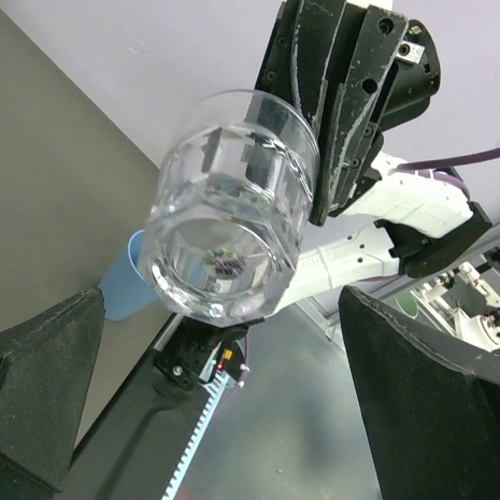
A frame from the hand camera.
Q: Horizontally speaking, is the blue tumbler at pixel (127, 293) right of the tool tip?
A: no
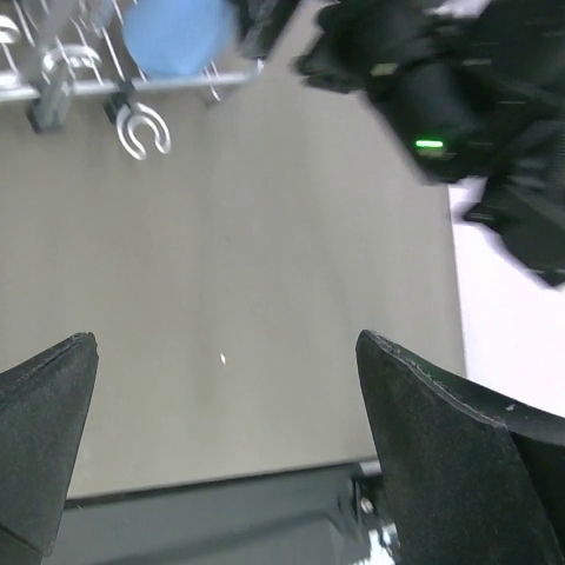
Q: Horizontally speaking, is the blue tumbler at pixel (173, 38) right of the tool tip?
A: no
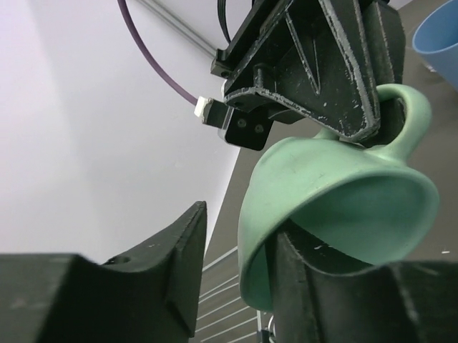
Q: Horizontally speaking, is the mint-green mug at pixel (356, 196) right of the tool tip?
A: yes
